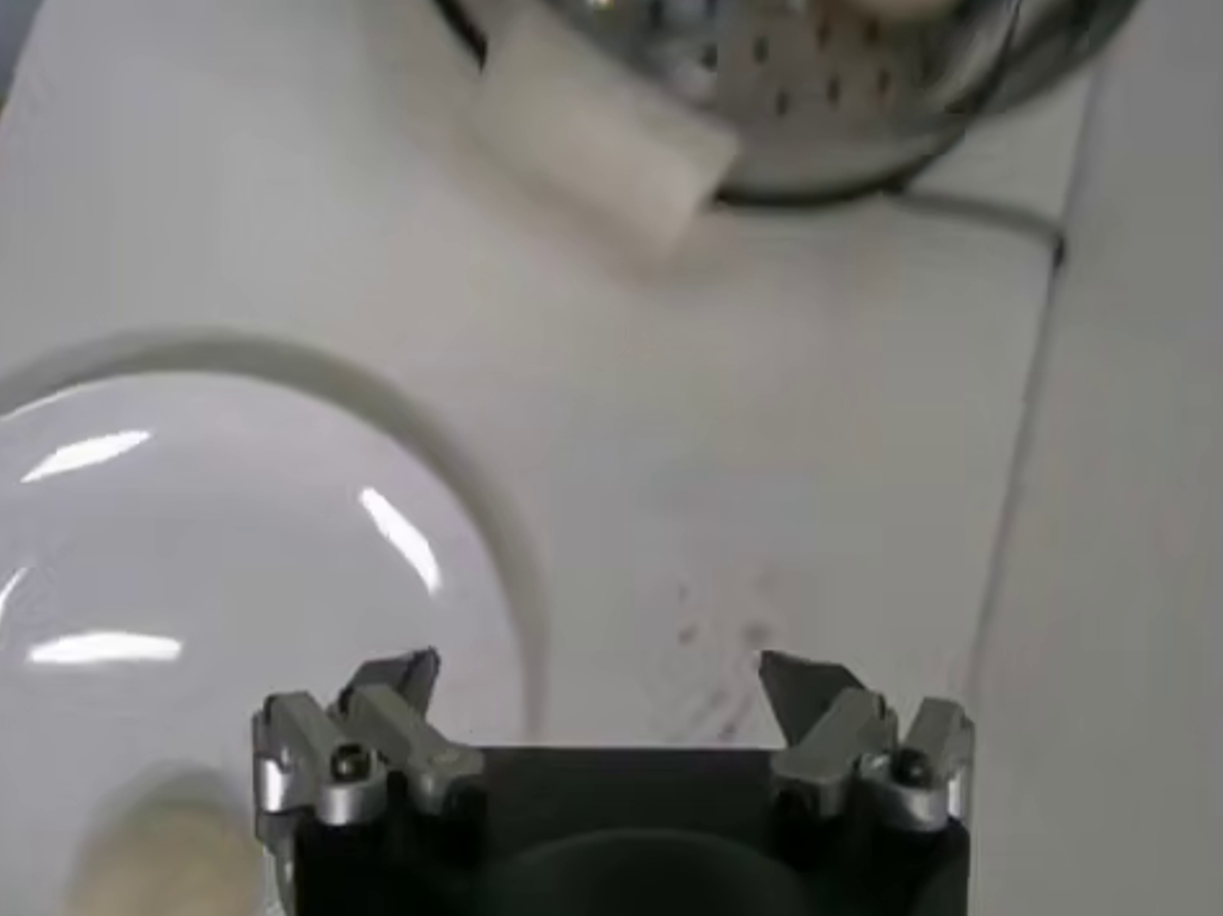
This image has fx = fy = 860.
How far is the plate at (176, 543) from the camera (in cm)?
39.9
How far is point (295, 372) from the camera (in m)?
0.432
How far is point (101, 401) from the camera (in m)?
0.382
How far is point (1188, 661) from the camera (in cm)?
40.8
